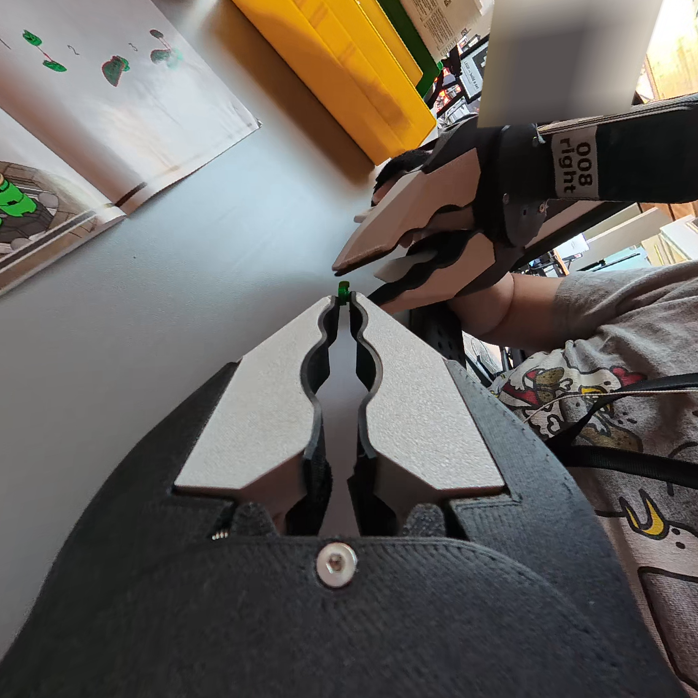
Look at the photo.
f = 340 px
In this image, the surface at 369,110 is behind the surface at 82,413 by roughly 30.1 cm.
The distance from the camera to the surface at 449,73 is 94.9 cm.
Along the camera's viewing axis, the surface at 385,308 is 17.1 cm out.
The camera sees the surface at 580,252 at a depth of 479.9 cm.
The camera sees the surface at 172,338 at a depth of 16.6 cm.
The distance separating the surface at 172,338 and the surface at 580,252 is roughly 592.0 cm.
Seen from the camera, the surface at 384,203 lies at a depth of 16.0 cm.
